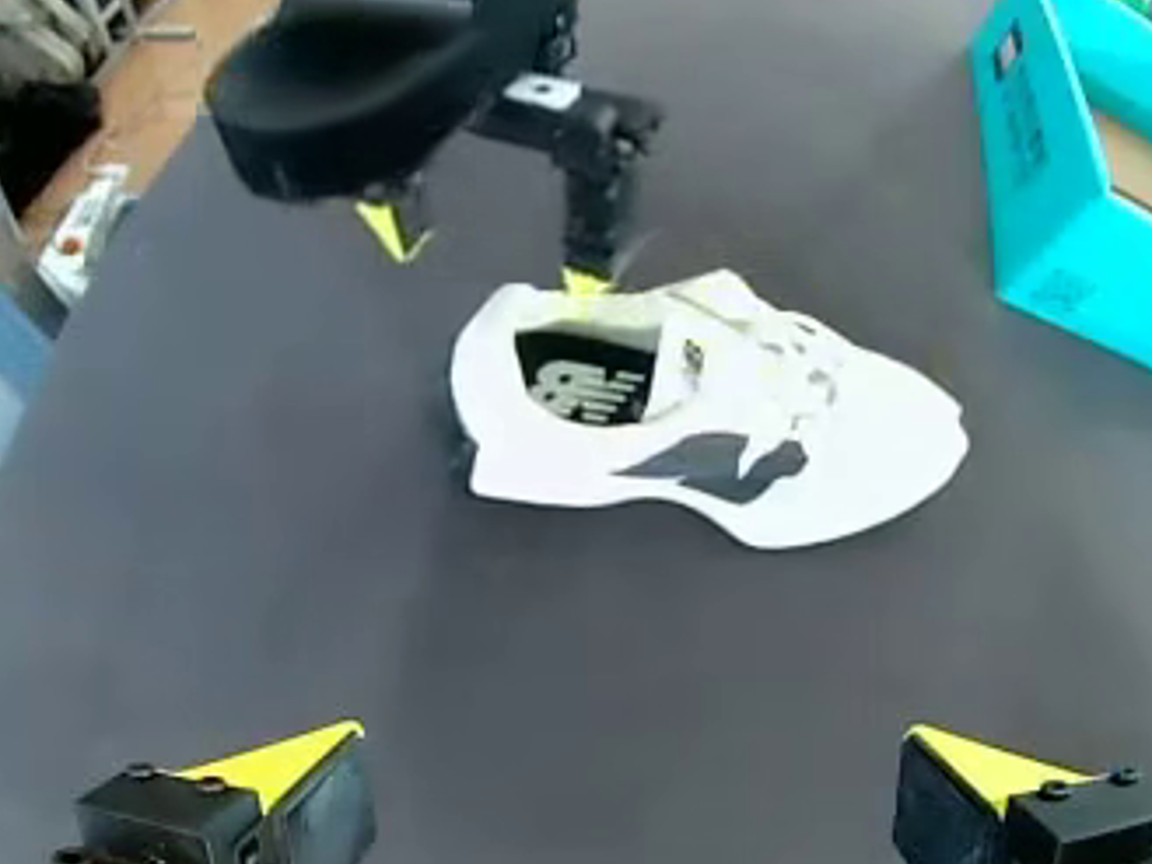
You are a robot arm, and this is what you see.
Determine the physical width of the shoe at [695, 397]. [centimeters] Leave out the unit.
12.3

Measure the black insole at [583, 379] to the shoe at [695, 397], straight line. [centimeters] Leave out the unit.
7.9

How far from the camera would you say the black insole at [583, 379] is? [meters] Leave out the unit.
0.383

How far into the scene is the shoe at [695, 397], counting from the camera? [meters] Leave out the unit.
0.328

